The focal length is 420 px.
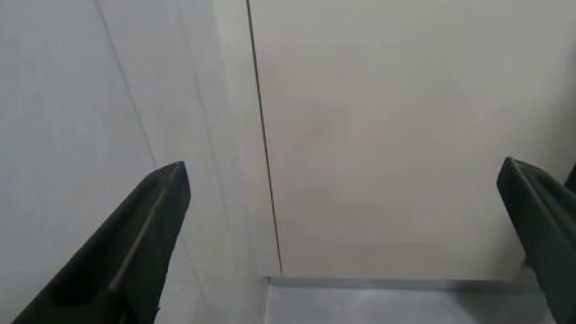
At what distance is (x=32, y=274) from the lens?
168mm

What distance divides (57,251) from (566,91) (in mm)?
506

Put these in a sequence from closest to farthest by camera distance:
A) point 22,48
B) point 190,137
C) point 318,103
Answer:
1. point 22,48
2. point 190,137
3. point 318,103

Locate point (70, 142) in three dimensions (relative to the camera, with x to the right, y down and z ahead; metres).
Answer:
(-0.097, -0.008, 0.194)

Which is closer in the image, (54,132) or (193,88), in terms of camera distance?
(54,132)

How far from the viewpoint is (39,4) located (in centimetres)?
17.6

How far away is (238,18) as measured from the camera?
43.9cm

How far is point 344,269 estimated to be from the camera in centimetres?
69.1

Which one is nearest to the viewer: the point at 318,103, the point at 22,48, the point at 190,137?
the point at 22,48

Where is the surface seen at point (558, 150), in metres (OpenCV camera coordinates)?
(0.341, -0.015, 0.505)

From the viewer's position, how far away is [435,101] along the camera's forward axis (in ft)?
1.561

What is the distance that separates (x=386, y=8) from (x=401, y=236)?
0.339 meters

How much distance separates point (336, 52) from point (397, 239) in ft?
1.024

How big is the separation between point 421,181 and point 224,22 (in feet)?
1.026

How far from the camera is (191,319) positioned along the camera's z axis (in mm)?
352

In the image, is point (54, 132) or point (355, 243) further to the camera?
point (355, 243)

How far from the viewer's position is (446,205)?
22.49 inches

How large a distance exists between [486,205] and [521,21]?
25.6 cm

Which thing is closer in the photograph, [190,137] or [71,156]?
[71,156]

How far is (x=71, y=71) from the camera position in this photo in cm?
19.5

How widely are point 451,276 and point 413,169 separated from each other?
0.847ft

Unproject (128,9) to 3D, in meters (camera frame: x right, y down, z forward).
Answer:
(-0.090, -0.086, 0.250)

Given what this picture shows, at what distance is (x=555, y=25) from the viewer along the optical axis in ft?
1.354
